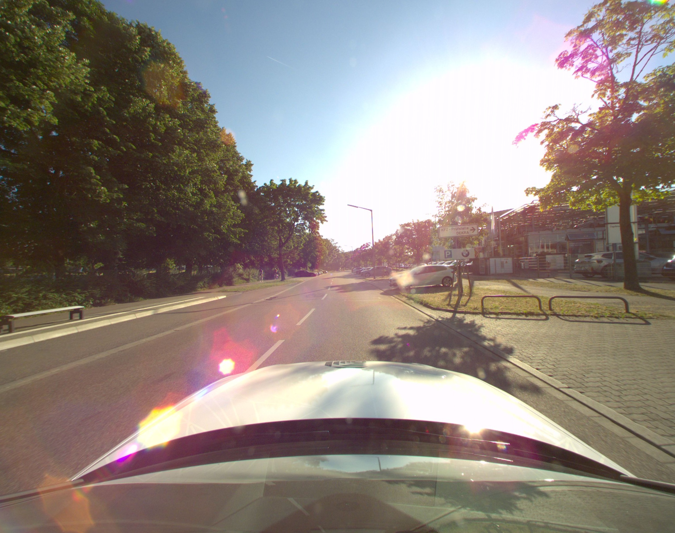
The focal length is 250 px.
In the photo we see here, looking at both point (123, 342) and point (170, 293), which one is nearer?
point (123, 342)

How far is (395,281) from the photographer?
1617cm

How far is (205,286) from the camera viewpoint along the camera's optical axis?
22214mm

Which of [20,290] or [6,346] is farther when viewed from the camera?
[20,290]

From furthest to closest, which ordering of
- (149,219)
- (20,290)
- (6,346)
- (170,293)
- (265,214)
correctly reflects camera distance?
(265,214)
(170,293)
(149,219)
(20,290)
(6,346)

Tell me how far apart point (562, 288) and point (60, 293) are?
22.4 m

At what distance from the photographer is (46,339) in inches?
256

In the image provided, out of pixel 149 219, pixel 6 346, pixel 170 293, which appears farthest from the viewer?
pixel 170 293

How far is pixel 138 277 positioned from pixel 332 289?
12.4 m

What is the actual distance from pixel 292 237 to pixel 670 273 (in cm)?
3355

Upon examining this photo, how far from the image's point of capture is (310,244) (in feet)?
176

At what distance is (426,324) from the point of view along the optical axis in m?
6.74

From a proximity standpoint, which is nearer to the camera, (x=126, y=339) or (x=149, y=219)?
(x=126, y=339)

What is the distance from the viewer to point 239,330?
22.8 ft

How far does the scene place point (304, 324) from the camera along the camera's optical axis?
715 centimetres

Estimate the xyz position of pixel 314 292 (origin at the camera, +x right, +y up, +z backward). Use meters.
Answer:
(-2.00, -1.92, -18.14)

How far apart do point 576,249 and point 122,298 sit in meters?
44.3

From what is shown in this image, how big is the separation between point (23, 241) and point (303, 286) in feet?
57.1

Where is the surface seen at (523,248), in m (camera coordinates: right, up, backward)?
(29.77, 2.60, -41.41)

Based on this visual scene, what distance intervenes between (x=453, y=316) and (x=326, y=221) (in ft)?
92.2

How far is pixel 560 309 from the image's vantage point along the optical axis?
722 cm

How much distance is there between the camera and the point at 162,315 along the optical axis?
32.7ft

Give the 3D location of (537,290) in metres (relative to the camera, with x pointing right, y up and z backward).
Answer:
(8.86, -1.15, -11.46)
